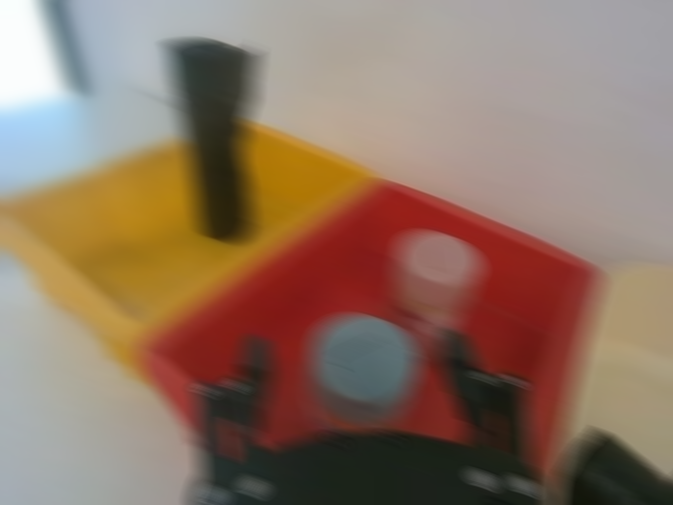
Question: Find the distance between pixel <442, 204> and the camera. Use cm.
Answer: 33.2

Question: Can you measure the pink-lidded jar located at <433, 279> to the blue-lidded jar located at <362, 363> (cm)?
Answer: 7.7

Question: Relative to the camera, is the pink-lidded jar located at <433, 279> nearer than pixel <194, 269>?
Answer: Yep.

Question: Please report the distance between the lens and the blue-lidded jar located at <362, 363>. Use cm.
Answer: 18.8

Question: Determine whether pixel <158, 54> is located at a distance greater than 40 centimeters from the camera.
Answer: Yep.

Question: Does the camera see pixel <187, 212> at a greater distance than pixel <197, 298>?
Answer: Yep.

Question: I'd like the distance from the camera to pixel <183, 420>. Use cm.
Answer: 18.1

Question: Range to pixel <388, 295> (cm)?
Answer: 33.9

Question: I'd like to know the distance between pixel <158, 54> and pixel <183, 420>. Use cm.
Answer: 52.1

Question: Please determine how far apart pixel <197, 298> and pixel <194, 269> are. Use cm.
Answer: 12.1

